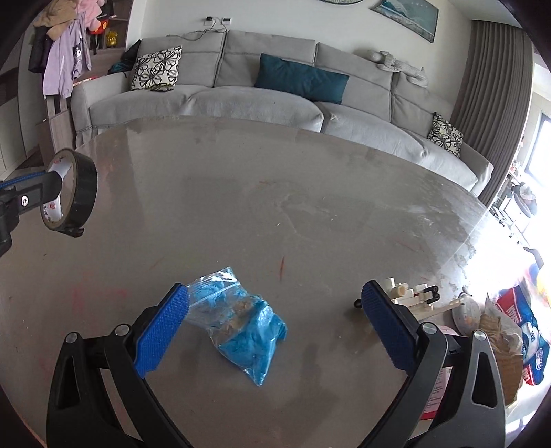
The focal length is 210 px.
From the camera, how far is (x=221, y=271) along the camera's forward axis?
15.5 cm

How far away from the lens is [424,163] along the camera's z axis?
1.13 meters

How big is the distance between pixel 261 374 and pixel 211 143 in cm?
36.6

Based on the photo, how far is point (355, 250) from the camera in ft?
0.69

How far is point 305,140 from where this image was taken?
1.475 ft

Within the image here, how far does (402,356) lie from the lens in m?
0.06

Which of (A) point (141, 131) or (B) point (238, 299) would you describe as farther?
(A) point (141, 131)

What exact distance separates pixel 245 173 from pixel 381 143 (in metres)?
1.13

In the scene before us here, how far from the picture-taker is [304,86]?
124.5 cm

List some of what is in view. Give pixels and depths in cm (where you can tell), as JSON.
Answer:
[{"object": "clear plastic bag", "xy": [241, 319]}, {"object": "table", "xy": [275, 206], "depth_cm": 24.4}]

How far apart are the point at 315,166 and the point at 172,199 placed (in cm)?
23.5

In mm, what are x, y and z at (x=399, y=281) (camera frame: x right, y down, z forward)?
(130, 57, 188)

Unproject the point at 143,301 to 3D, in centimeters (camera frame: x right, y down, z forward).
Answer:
(-10.1, 5.7, 13.1)

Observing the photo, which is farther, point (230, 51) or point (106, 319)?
point (230, 51)

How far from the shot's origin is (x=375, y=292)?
0.10 metres

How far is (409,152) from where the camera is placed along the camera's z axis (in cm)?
110.1

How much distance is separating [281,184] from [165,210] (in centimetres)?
15.4

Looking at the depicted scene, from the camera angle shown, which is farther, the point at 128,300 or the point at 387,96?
the point at 387,96
